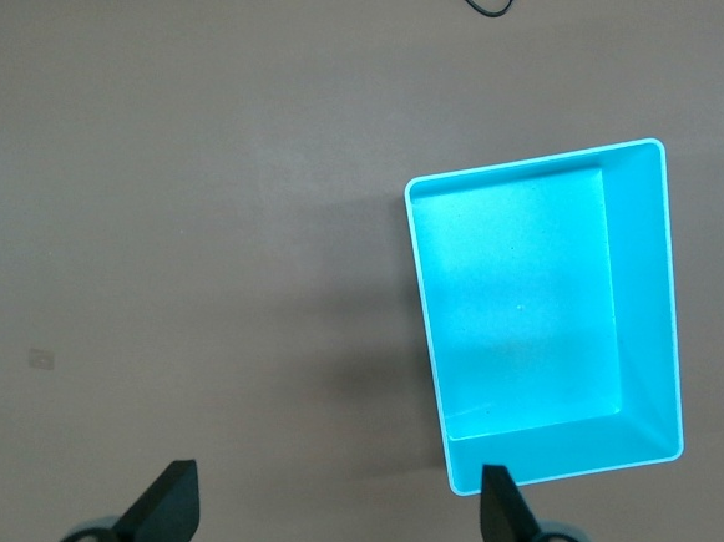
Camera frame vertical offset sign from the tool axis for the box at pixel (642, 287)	Up.
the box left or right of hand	Right.
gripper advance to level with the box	33.8 cm.
